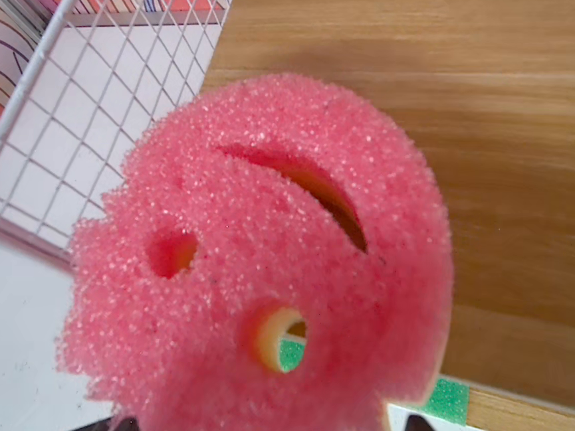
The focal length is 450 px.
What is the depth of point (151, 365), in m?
0.110
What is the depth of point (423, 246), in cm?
10.4
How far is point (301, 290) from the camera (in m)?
0.107
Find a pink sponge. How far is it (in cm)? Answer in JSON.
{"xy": [278, 215], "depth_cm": 11.5}
